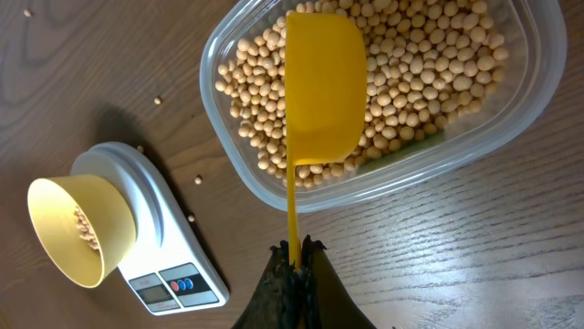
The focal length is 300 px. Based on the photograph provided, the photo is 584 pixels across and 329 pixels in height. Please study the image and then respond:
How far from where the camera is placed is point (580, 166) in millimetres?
164

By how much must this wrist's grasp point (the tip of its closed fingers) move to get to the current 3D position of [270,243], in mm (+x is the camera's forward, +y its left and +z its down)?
(189, 18, 42)

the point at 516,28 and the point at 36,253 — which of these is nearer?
the point at 516,28

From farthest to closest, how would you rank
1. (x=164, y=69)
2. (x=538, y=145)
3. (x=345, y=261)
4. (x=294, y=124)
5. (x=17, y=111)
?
(x=17, y=111)
(x=164, y=69)
(x=345, y=261)
(x=538, y=145)
(x=294, y=124)

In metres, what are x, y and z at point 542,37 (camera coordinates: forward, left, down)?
(0.103, -0.089, -0.044)

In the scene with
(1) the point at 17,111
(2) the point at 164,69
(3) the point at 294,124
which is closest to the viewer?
(3) the point at 294,124

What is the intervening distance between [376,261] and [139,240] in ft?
0.800

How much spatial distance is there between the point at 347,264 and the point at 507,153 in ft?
0.476

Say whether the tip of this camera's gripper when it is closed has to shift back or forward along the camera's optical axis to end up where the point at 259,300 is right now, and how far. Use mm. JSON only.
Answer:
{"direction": "back", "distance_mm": 31}

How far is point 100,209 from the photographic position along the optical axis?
0.272 metres

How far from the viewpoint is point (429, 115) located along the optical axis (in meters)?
0.148

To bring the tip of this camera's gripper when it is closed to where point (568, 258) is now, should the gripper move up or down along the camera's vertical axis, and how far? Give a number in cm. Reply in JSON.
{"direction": "down", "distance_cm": 2.3}

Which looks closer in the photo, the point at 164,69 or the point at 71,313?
the point at 164,69

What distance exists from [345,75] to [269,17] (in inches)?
2.86

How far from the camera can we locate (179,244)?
0.311 meters

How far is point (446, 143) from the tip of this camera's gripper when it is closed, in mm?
90

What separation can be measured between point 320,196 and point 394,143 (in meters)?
0.048

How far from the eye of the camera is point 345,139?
11.0 cm

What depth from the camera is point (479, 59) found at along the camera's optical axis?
0.135 metres

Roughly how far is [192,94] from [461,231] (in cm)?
24.7

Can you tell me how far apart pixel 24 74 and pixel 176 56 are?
28.6cm

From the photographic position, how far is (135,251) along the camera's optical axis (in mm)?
349

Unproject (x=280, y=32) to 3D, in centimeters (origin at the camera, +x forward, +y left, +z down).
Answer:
(16.1, 0.5, -7.1)

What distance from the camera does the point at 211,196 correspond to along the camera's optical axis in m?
0.301

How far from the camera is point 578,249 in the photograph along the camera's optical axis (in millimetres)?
176

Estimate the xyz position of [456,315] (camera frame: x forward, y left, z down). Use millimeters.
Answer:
(222, -127, 115)

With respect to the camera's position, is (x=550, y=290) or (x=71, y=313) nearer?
(x=550, y=290)
